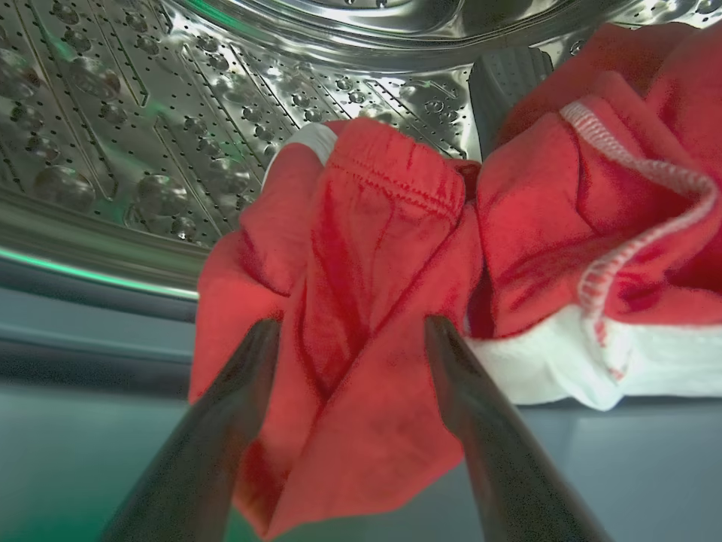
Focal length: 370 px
How much distance separates the camera from pixel (x=86, y=351)?
Options: 4.2 inches | 2.4 inches
4.2 inches

Is pixel (x=32, y=373) more distant from the camera than 5.4 inches?
Options: Yes | No
No

i need the depth for pixel (x=22, y=310)
Options: 3.9 inches | 2.4 inches
3.9 inches

